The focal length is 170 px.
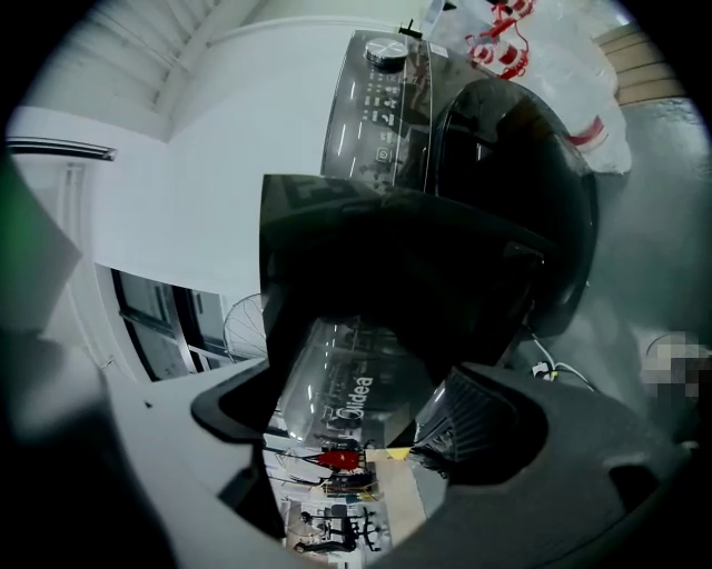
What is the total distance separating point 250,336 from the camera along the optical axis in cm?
153.5

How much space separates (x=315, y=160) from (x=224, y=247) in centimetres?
82.8

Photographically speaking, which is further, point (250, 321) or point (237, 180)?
point (250, 321)

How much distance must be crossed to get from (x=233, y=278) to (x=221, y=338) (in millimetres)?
1218

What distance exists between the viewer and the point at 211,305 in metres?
1.520

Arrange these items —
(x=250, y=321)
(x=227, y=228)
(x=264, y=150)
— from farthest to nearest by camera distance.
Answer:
(x=250, y=321) → (x=227, y=228) → (x=264, y=150)

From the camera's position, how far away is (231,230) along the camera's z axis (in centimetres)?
93.8

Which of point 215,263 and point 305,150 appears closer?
point 305,150

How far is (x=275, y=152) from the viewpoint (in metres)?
0.822

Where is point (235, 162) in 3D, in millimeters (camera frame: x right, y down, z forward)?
(-787, -761, 809)

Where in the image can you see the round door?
(523, 190)

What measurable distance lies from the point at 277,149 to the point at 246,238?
0.597 metres

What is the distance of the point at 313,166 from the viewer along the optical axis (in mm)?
869

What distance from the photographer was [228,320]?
1496 millimetres

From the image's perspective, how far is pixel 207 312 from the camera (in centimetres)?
154.9

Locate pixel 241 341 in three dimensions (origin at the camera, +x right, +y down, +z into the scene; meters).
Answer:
(-1.282, 0.688, 1.596)

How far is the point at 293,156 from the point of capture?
840 millimetres

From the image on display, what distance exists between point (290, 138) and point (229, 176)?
46.6cm
